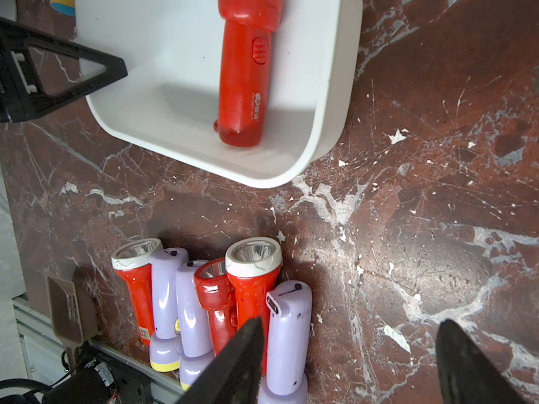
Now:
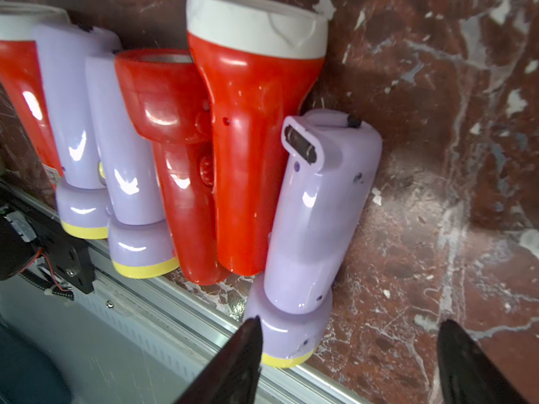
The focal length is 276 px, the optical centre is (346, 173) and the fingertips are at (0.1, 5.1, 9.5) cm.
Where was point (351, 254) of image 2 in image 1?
[315, 354]
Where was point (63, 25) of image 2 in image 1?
[164, 255]
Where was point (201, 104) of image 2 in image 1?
[230, 290]
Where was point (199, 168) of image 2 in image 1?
[230, 319]
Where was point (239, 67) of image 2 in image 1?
[246, 279]
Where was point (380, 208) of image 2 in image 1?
[322, 325]
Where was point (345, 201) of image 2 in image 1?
[295, 328]
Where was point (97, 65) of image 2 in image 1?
[182, 275]
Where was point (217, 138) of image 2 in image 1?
[238, 307]
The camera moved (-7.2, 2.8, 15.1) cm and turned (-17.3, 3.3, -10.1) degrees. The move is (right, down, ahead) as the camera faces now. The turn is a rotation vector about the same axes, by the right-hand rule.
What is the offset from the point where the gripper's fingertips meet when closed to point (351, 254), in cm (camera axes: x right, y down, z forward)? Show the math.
In image 1: (315, 354)
Lens distortion: small
Corrected for the turn = (315, 354) rotated by (17.3, -3.3, 10.1) degrees = (283, 245)
Shift in x = 283 − 351 = -68 px
Pixels from centre = 283 − 346 = -63 px
Depth = (focal length × move right − pixels from centre × move ahead) / shift = (276 × (-7.2) − (-63) × 15.1) / (-68) = (-1987.2 − (-951.3)) / (-68) = -1035.9 / (-68) = 15.2 cm
Right of the camera ≈ 0.3 cm
Down from the camera ≈ 4.2 cm
Offset = (right, down, depth) − fingertips = (0.3, 4.2, 15.2) − (0.1, 5.1, 9.5) = (0.2, -0.9, 5.7) cm
Between the fingers? no
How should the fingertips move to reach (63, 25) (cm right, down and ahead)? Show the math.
In image 1: (164, 255)
Lens distortion: small, but non-square pixels can throw off triangulation
Depth by eye ≈ 14.6 cm
Right of the camera ≈ -15.0 cm
Down from the camera ≈ -7.3 cm
Offset = (right, down, depth) − fingertips = (-15.0, -7.3, 14.6) − (0.1, 5.1, 9.5) = (-15.1, -12.4, 5.1) cm
Between the fingers? no
